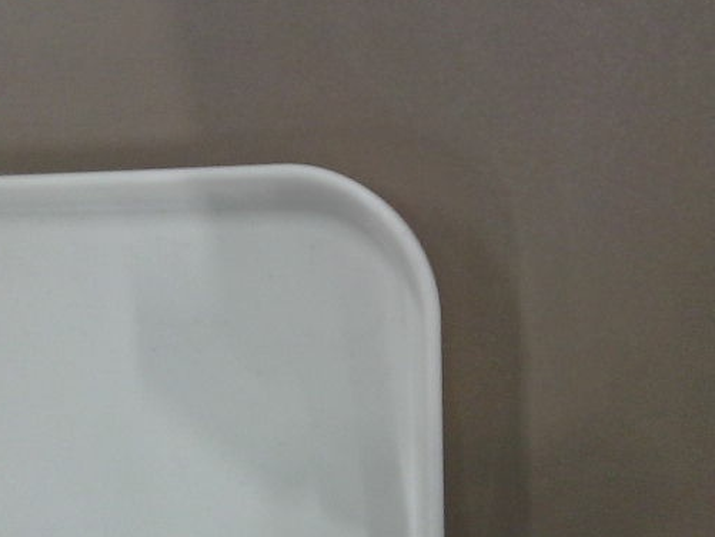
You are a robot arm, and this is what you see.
<question>depth check: the spot at 518,146 beyond the spot at 73,434? Answer yes or no.</question>
<answer>no</answer>
<question>What's the depth to the spot at 563,320 in inches?</question>
<answer>roughly 5.7 inches</answer>
<question>What is the distance between the camera and the spot at 578,493 in inches?</question>
<answer>roughly 5.9 inches</answer>
<question>Depth to the spot at 186,3, please. [inches]</question>
<answer>roughly 6.5 inches</answer>
<question>In this image, is the spot at 396,204 over 4 inches away from the camera? Answer yes or no.</question>
<answer>yes</answer>
